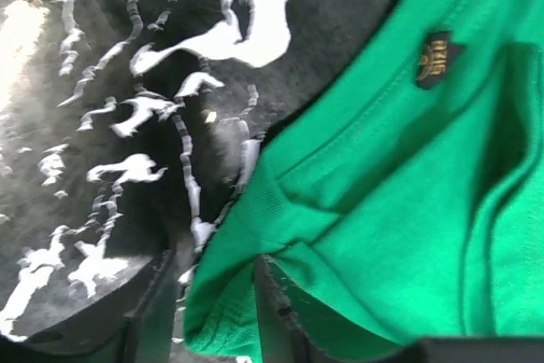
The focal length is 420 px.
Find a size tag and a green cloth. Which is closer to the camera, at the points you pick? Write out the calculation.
Size tag: pixel (440, 52), depth ~ 13.9 cm
Green cloth: pixel (406, 203), depth ~ 16.1 cm
Depths: 13.9 < 16.1
Answer: size tag
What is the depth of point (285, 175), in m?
0.149
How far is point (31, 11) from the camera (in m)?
0.115
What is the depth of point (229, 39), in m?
0.130
